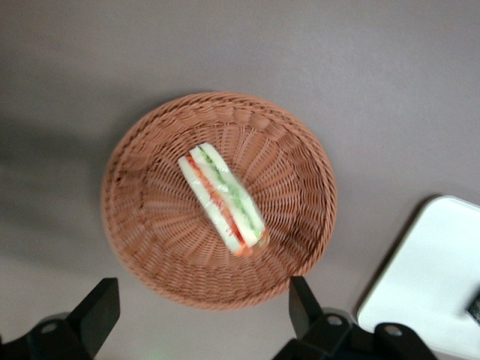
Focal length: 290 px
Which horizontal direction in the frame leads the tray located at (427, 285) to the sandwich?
left
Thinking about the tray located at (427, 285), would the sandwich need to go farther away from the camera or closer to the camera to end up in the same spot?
farther
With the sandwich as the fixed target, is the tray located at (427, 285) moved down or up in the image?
up
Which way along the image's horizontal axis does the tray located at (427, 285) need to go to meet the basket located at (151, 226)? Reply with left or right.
left
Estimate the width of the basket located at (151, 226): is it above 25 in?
nope
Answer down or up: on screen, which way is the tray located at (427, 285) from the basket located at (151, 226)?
down
